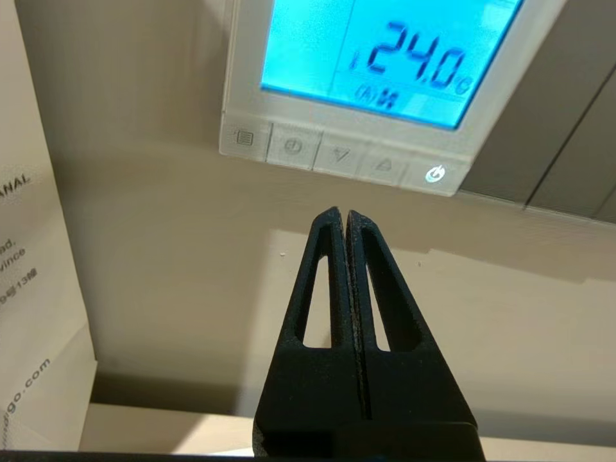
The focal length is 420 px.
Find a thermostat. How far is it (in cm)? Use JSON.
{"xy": [373, 81], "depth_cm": 12.8}
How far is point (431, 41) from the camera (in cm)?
12.1
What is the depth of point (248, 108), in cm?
13.2
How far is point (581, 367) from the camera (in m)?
0.279
